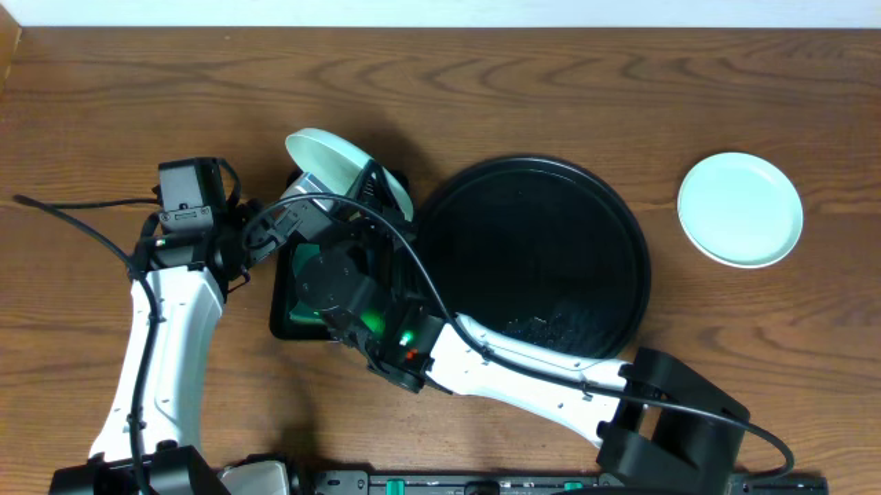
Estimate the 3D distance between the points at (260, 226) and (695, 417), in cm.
51.0
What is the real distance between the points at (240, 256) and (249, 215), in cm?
7.4
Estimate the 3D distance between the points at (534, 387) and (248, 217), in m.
0.414
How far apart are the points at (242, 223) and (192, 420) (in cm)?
31.7
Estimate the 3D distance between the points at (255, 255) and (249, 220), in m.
0.041
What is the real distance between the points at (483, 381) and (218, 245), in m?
0.269
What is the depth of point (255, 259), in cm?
74.5
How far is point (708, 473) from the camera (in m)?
0.458
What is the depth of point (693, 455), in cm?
46.3
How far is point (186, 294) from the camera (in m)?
0.520
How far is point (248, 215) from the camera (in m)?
0.741
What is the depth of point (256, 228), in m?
0.743
